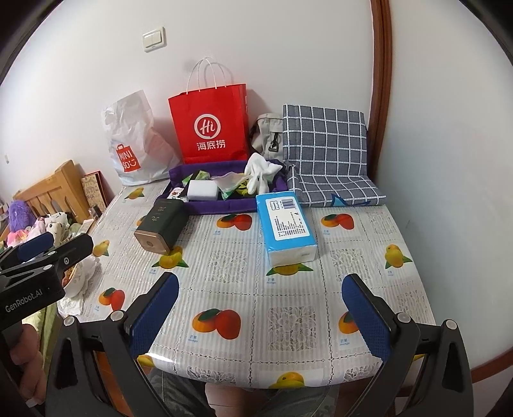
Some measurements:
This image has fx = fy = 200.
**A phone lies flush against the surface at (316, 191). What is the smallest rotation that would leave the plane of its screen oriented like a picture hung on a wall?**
83°

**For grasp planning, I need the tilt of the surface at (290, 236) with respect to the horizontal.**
4°

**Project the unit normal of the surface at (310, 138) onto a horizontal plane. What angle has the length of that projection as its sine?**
65°

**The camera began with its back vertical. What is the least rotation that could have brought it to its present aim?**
41°

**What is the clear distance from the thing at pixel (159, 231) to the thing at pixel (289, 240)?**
168 millimetres

